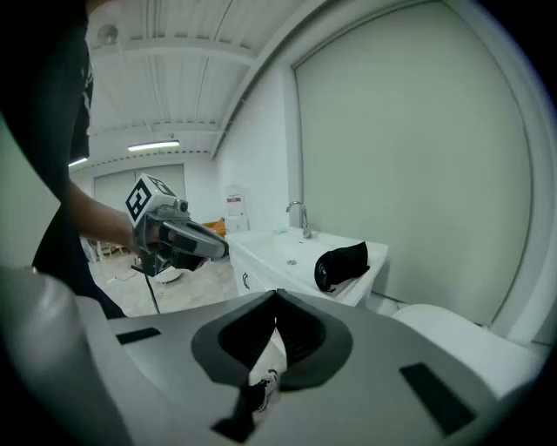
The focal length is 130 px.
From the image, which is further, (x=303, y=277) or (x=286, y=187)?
(x=286, y=187)

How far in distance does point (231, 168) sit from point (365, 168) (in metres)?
2.16

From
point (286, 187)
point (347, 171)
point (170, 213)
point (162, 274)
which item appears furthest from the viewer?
point (162, 274)

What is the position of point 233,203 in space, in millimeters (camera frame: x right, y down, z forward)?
(-613, -258, 1732)

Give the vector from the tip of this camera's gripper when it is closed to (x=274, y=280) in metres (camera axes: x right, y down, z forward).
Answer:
(-0.008, 0.171, 0.376)

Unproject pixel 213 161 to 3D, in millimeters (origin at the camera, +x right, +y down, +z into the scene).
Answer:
(-1959, -1836, 3527)

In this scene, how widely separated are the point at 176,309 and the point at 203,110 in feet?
9.55

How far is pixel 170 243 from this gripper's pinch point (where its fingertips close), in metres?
0.17

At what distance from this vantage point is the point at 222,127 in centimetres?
210.5

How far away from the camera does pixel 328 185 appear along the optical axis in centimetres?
89.7

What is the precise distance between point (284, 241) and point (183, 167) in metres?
4.01

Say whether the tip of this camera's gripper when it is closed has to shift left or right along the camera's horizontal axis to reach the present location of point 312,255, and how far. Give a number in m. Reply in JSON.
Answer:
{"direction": "right", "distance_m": 0.212}

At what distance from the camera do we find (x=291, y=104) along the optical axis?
0.94 meters

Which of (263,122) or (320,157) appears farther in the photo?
(263,122)

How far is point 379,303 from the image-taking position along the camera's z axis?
58.8 cm

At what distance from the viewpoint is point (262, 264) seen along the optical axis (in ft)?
1.77

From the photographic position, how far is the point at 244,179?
1762mm

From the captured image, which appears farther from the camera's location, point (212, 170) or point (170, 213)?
point (212, 170)

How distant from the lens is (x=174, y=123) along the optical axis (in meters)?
1.75

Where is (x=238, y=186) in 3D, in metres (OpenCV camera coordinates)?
(-0.556, -0.499, 1.768)

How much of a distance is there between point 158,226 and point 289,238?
849 millimetres

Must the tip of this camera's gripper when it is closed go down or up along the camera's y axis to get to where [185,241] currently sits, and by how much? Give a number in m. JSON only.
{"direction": "up", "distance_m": 0.025}

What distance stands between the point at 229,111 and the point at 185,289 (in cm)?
264.6

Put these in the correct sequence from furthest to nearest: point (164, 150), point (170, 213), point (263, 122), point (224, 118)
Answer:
point (164, 150)
point (224, 118)
point (263, 122)
point (170, 213)

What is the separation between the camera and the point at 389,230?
1.980 feet

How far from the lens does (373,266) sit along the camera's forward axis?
1.408 ft

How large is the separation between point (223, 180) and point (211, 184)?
40.01 inches
